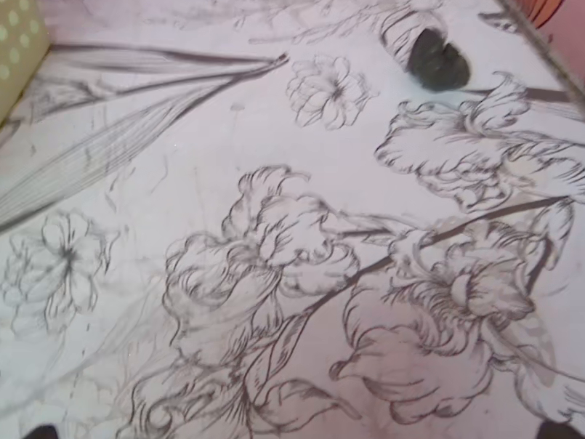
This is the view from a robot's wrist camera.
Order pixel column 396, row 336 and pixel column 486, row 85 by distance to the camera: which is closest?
pixel column 396, row 336
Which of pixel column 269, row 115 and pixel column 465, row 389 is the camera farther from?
pixel column 269, row 115
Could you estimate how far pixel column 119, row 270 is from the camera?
about 9.4 inches
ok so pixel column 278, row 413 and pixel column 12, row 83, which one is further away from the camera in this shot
pixel column 12, row 83
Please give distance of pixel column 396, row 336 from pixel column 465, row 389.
about 1.3 inches
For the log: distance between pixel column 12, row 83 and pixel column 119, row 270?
about 5.9 inches
